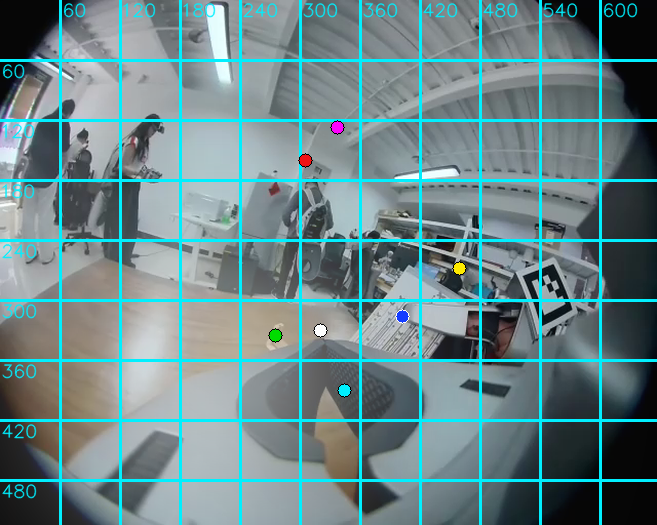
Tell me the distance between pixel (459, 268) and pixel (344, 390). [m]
Estimated: 2.71 m.
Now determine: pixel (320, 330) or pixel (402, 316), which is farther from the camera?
Pixel (320, 330) is further.
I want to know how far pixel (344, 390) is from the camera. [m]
Approximately 0.08 m.
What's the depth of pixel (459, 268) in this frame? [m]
1.92 m from the camera.
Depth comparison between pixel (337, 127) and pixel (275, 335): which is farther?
Pixel (337, 127), it's more distant.
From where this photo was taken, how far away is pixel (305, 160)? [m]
The depth is 2.35 m.
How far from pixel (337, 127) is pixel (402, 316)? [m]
The distance is about 3.24 m.
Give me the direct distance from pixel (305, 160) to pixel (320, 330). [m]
Roughly 2.69 m in a straight line.
